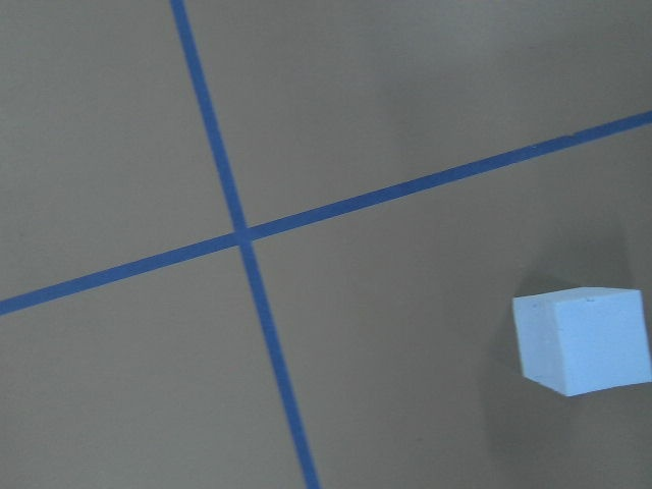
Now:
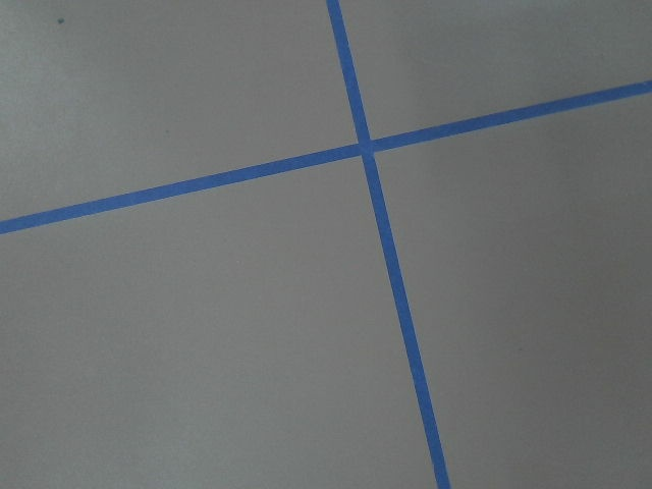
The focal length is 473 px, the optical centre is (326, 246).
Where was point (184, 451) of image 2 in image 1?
out of view
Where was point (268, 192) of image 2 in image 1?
[138, 292]
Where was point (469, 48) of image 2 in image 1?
[345, 122]
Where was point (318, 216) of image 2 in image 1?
[194, 314]
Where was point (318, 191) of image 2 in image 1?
[193, 287]
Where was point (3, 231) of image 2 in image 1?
out of view
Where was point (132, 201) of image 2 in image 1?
out of view
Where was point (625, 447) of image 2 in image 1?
out of view
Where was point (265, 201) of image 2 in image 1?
[135, 302]
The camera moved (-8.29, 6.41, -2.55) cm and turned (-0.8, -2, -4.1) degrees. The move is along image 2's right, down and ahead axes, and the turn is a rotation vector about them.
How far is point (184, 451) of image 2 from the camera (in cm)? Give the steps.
Same point in image 1: out of view, so can't triangulate
Depth: about 37.7 cm
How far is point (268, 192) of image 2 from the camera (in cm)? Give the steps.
Same point in image 1: (138, 292)
Lens distortion: small
Corrected for the turn = (138, 292) rotated by (0.8, 2, 4.1) degrees = (155, 272)
Disparity in x = 155 - 268 = -113 px
Pixels from centre = 155 - 326 = -171 px
Depth = (focal length * move right - pixels from centre * move ahead) / disparity = (473 * (-8.29) - (-171) * (-2.55)) / (-113) = (-3921.17 - 436.05) / (-113) = -4357.22 / (-113) = 38.6 cm
